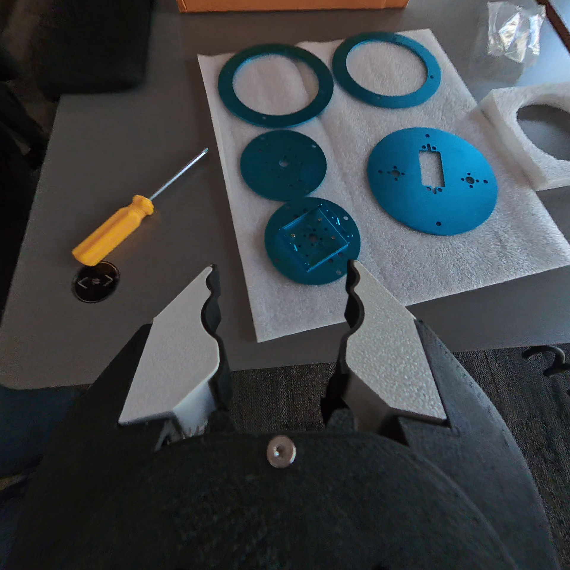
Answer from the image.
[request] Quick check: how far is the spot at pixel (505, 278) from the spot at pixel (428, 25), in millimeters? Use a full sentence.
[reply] The real-world distance between the spot at pixel (505, 278) and the spot at pixel (428, 25) is approximately 331mm.
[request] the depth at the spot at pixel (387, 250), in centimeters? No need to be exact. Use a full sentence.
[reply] Looking through the camera, the spot at pixel (387, 250) is about 20cm away.
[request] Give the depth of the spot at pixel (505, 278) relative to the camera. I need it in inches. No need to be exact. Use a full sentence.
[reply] The spot at pixel (505, 278) lies at roughly 8in from the camera.
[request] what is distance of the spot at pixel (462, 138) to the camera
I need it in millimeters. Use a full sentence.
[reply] The spot at pixel (462, 138) lies at roughly 241mm from the camera.
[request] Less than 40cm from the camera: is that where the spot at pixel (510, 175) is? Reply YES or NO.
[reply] YES
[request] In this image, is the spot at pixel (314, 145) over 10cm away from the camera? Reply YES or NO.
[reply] YES
